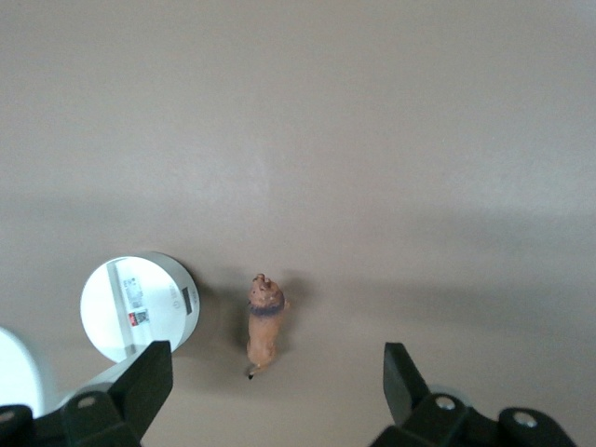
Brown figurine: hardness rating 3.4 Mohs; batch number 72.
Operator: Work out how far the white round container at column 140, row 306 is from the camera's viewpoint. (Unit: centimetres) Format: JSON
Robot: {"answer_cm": 37.1}
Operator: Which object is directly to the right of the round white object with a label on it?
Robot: A small brown animal figurine
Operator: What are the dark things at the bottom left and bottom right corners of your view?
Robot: Your black gripper fingers
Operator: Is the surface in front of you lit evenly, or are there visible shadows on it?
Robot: There are visible shadows
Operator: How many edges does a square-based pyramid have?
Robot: 8
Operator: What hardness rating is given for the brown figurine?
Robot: 3.4 Mohs
